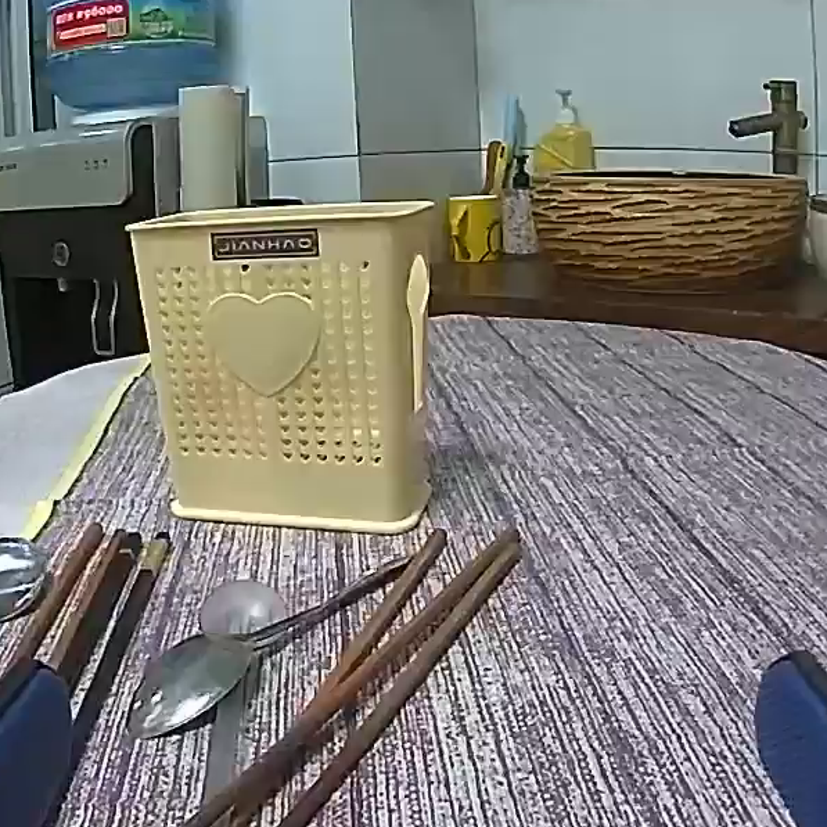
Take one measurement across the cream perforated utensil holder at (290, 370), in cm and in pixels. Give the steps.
True size ≈ 13.4 cm
Opposite edges: (153, 367), (424, 367)
Size in the image = 424 - 153 = 271 px
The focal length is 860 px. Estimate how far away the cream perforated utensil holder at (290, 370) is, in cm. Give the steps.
Distance from the camera = focal length * true size / size in the image = 860 * 13.4 / 271 = 42.5 cm
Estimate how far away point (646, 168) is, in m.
1.311
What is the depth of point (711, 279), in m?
0.964
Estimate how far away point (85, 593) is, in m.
0.347
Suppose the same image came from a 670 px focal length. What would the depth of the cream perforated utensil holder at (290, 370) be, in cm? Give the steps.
Distance from the camera = focal length * true size / size in the image = 670 * 13.4 / 271 = 33.1 cm
